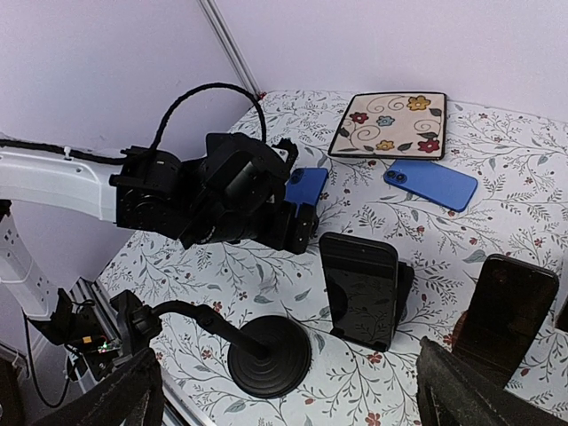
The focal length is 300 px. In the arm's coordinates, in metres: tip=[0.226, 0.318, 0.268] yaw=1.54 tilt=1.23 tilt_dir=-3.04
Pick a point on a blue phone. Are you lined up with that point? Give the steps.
Blue phone: at (304, 186)
Going straight down, the gripper lands at: (377, 411)
Error right in the picture: about -0.057 m
Error up in the picture: about 0.364 m
Picture right, in the arm's axes = (cos(yaw), sin(yaw)) = (cos(1.54), sin(1.54)) = (0.031, 1.000)
Picture up, in the arm's axes = (-sin(yaw), cos(yaw)) = (-1.000, 0.031)
Move = error right * picture right + error up * picture up = -0.057 * (0.031, 1.000) + 0.364 * (-1.000, 0.031) = (-0.366, -0.046) m
New position = tip + move = (0.226, 0.318) + (-0.366, -0.046) = (-0.140, 0.272) m
Length of the move = sqrt((-0.366)^2 + (-0.046)^2) = 0.369 m
Lined up (within 0.02 m)? 0.369 >= 0.02, so no
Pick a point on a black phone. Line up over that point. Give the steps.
Black phone: at (361, 266)
Going straight down, the gripper lands at: (377, 411)
Error right in the picture: about 0.020 m, after correcting for the viewing angle (in raw pixels, the point is left of the landing spot)
Error up in the picture: about 0.110 m
Picture right, in the arm's axes = (cos(yaw), sin(yaw)) = (cos(1.54), sin(1.54)) = (0.031, 1.000)
Picture up, in the arm's axes = (-sin(yaw), cos(yaw)) = (-1.000, 0.031)
Move = error right * picture right + error up * picture up = 0.020 * (0.031, 1.000) + 0.110 * (-1.000, 0.031) = (-0.109, 0.023) m
New position = tip + move = (0.226, 0.318) + (-0.109, 0.023) = (0.117, 0.341) m
Length of the move = sqrt((-0.109)^2 + 0.023^2) = 0.111 m
Lined up before moving (within 0.02 m)? 0.111 >= 0.02, so no
